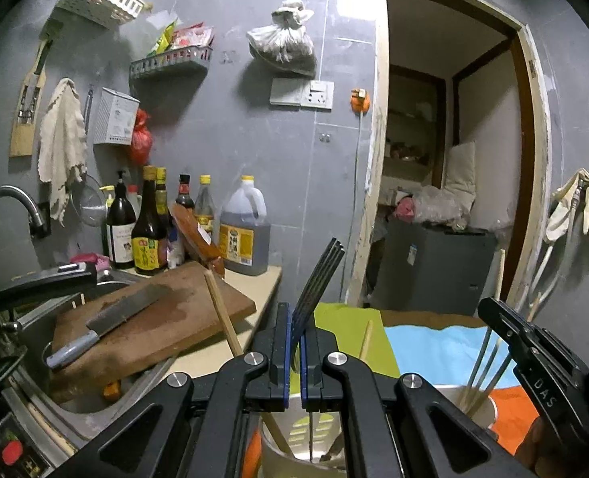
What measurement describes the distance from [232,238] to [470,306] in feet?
4.231

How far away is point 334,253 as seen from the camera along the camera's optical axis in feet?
0.344

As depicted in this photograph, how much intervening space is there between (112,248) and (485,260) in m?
1.594

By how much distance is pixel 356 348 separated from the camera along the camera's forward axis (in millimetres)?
362

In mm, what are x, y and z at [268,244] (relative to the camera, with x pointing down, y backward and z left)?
(14, -656, 69)

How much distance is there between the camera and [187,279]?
467mm

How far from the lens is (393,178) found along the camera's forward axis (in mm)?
1878

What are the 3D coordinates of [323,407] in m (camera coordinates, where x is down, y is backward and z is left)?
(0.051, -0.062, -0.009)

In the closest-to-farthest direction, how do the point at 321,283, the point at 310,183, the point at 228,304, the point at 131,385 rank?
the point at 321,283
the point at 131,385
the point at 228,304
the point at 310,183

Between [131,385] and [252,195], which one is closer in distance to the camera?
[131,385]

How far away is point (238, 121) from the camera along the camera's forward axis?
25.14 inches

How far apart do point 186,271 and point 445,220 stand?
1.177 meters

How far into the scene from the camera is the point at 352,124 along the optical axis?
61.3cm

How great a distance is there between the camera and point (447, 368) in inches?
12.01

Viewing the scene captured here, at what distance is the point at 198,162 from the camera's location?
67.8 cm

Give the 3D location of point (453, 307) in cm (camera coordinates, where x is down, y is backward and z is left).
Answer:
(35.7, -108.2, -85.0)

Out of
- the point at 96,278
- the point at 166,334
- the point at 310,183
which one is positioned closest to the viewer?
the point at 96,278

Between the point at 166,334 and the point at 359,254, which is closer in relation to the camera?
the point at 166,334

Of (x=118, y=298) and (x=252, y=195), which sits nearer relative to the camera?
(x=118, y=298)

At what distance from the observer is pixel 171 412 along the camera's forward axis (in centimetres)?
4.6

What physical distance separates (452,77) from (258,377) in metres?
2.338

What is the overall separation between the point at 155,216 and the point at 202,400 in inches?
23.01

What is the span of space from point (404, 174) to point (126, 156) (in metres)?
1.921
